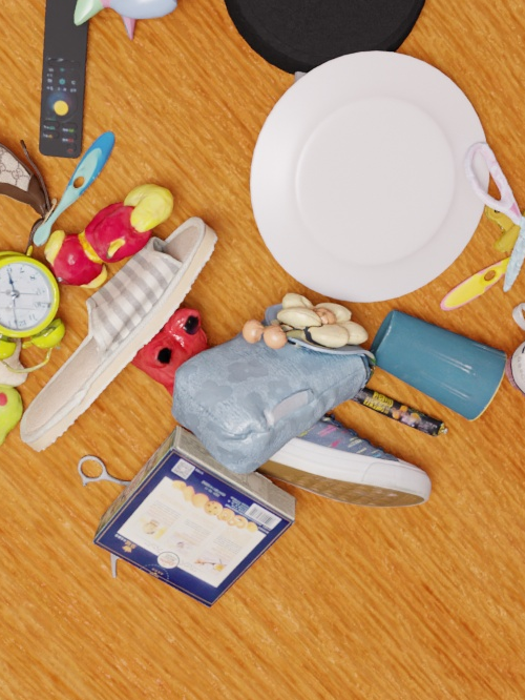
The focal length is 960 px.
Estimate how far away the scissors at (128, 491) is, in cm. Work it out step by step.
Edges: (175, 431), (111, 573)
Physical size across the line of sight ≈ 15.9 cm
Size in the image = √((175 − 111)² + (573 − 431)²) = 156 px
Distance from the camera = focal length × physical size / size in the image = 960 × 15.9 / 156 = 97.8 cm
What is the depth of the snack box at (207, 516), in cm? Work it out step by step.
Edges: (209, 453), (114, 575)
Physical size across the line of sight ≈ 15.1 cm
Size in the image = √((209 − 114)² + (575 − 453)²) = 155 px
Distance from the camera = focal length × physical size / size in the image = 960 × 15.1 / 155 = 93.5 cm
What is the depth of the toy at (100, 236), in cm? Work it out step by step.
Edges: (50, 267), (173, 202)
Physical size across the line of sight ≈ 13.1 cm
Size in the image = √((173 − 50)² + (267 − 202)²) = 139 px
Distance from the camera = focal length × physical size / size in the image = 960 × 13.1 / 139 = 90.5 cm
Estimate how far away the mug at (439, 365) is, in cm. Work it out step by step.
Edges: (373, 340), (498, 389)
Physical size across the line of sight ≈ 13.4 cm
Size in the image = √((498 − 373)² + (389 − 340)²) = 134 px
Distance from the camera = focal length × physical size / size in the image = 960 × 13.4 / 134 = 96.0 cm
